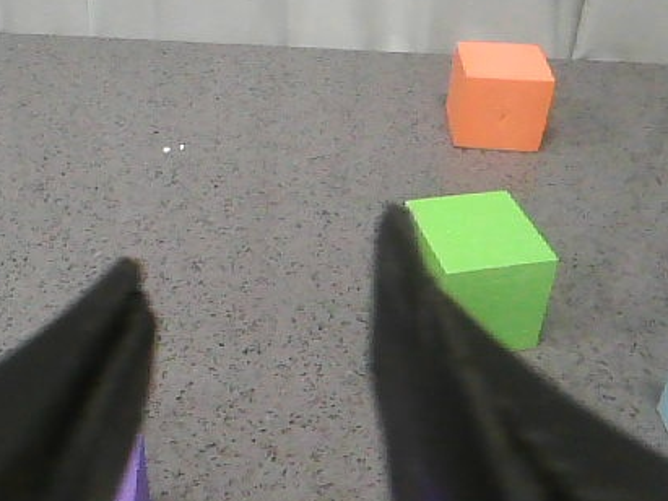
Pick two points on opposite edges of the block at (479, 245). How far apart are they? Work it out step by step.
Actual size ~ 8.4 cm
Edge pixels: (444, 197), (540, 328)
Size in the image = sqrt((540 - 444)**2 + (328 - 197)**2) = 162 px
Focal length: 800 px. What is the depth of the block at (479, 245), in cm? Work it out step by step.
Depth = focal length * actual size / size in the image = 800 * 8.4 / 162 = 41.5 cm
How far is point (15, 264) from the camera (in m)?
0.480
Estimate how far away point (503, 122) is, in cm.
58.3
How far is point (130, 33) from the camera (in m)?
0.750
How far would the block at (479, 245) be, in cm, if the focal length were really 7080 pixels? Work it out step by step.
Depth = focal length * actual size / size in the image = 7080 * 8.4 / 162 = 367.1 cm
